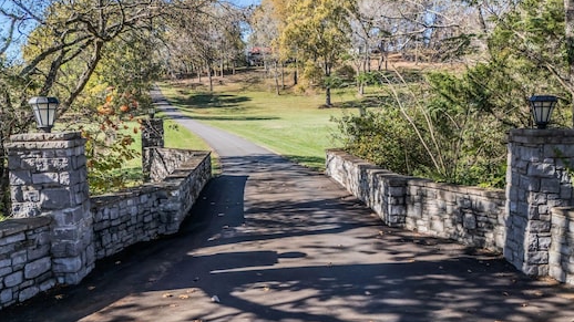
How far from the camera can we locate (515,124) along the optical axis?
925cm

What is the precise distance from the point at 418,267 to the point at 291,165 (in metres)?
12.2

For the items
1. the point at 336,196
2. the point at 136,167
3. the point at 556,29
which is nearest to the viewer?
the point at 556,29

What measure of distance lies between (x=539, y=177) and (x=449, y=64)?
18.6 ft

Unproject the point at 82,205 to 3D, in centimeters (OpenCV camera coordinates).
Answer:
(-285, 62, 679)

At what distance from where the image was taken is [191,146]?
24.8m

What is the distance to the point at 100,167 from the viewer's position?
10071mm

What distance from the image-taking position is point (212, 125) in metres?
37.2

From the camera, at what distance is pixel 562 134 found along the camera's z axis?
6.04 m

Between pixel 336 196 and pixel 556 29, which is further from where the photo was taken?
pixel 336 196

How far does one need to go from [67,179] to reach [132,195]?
2057 millimetres

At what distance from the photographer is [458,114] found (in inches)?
402

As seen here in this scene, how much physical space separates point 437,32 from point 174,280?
8205 millimetres

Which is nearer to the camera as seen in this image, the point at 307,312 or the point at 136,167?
the point at 307,312

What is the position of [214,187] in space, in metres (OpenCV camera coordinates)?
(-2.16, 0.79, 14.39)

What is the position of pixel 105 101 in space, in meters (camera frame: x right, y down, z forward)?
(-4.26, -1.41, 11.43)

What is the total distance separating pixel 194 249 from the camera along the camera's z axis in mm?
8040

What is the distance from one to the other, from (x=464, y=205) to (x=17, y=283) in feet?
21.3

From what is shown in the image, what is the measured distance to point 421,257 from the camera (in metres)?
7.24

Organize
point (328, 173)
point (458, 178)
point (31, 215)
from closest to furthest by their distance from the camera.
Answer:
point (31, 215), point (458, 178), point (328, 173)

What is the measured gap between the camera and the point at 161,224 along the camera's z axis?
9.26 meters

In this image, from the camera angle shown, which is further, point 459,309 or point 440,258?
point 440,258

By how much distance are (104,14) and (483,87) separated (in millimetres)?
8016
